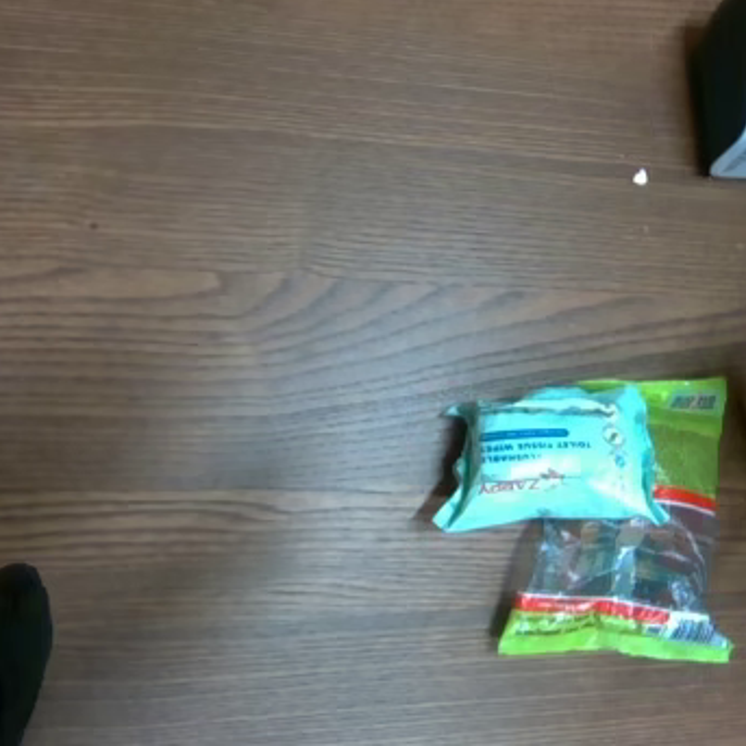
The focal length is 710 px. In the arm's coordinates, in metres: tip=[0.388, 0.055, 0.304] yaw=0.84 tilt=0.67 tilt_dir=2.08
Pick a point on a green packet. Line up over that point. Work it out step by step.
Green packet: pixel (612, 597)
Spot straight below the gripper: (267, 508)
Error right in the image: about 0.196 m
Error up in the image: about -0.049 m
Image right, in the arm's axes = (cos(yaw), sin(yaw)) = (cos(0.84), sin(0.84)) = (0.667, 0.745)
Image up, in the arm's axes = (-sin(yaw), cos(yaw)) = (-0.745, 0.667)
Move = error right * image right + error up * image up = 0.196 * (0.667, 0.745) + (-0.049) * (-0.745, 0.667) = (0.167, 0.113) m
New position = tip + move = (0.388, 0.055) + (0.167, 0.113) = (0.555, 0.168) m
Distance to move = sqrt(0.167^2 + 0.113^2) = 0.202 m
Already lined up (within 0.02 m)? 0.202 >= 0.02, so no
